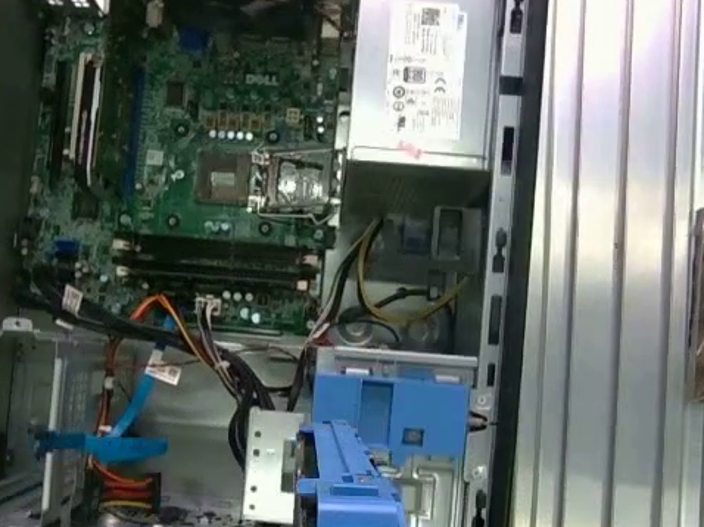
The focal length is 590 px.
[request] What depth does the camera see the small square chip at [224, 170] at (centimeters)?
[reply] It's roughly 46.6 cm from the lens.
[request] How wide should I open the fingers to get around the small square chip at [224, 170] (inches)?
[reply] Something like 1.6 in.
